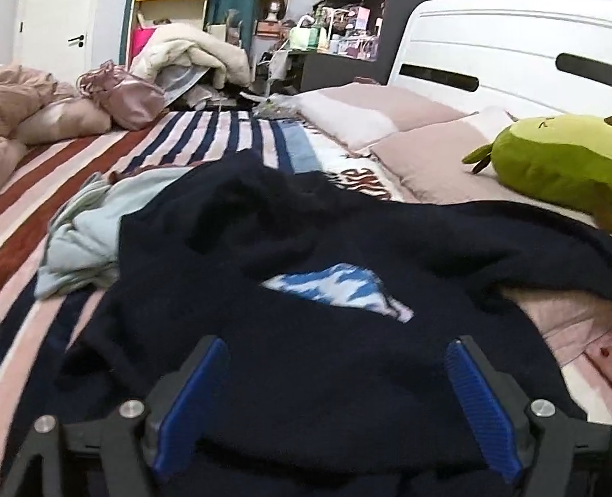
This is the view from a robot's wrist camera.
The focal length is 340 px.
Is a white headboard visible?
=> Yes
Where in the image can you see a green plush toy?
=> (x=582, y=174)
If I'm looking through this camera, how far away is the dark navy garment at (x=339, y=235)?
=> 0.428 m
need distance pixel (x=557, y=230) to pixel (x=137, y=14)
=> 3.034 m
